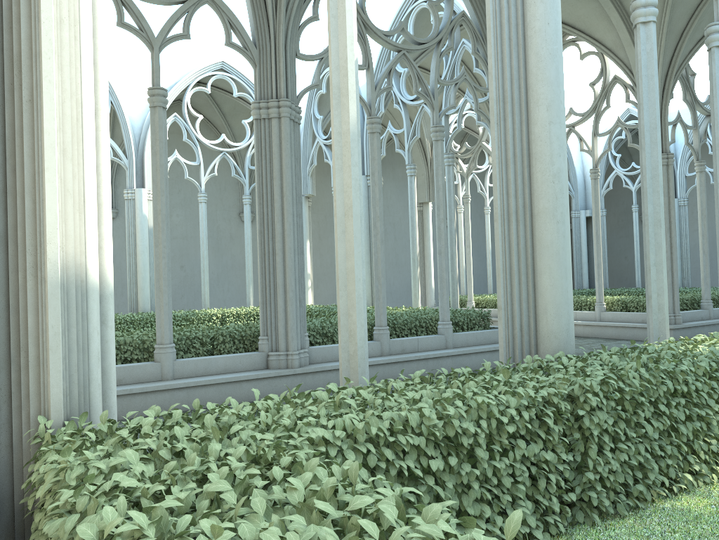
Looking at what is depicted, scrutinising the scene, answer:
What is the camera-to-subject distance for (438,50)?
34.5 ft

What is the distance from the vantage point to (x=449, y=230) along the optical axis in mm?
12650

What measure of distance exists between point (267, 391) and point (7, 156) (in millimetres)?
5782

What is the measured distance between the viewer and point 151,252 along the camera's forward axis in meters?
16.0

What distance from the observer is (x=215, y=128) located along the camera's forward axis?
21436 mm

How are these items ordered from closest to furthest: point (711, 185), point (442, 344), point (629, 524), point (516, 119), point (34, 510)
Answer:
point (34, 510)
point (629, 524)
point (516, 119)
point (442, 344)
point (711, 185)

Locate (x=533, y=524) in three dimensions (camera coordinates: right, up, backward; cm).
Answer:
(89, -131, -320)

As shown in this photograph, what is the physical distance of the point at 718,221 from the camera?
6.52m

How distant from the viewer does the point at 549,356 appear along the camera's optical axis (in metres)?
4.31

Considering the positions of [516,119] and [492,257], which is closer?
[516,119]

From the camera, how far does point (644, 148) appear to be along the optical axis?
5775 millimetres

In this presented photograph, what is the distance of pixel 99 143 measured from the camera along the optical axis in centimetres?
320

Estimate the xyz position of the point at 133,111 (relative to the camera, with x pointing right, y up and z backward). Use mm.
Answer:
(-5983, 4184, -16453)

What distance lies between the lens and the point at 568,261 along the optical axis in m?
4.64

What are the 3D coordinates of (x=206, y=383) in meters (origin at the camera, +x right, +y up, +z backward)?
(-1.90, -1.41, -7.76)

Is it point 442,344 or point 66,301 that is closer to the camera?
point 66,301

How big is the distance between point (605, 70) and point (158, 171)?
1146 cm

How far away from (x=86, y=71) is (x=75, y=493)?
2126mm

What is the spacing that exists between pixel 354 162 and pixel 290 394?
153 centimetres

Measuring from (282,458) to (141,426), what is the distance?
3.57 ft

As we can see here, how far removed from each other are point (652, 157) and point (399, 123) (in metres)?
15.1

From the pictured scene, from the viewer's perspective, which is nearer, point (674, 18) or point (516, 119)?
point (516, 119)

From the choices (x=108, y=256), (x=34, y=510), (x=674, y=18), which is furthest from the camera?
(x=674, y=18)
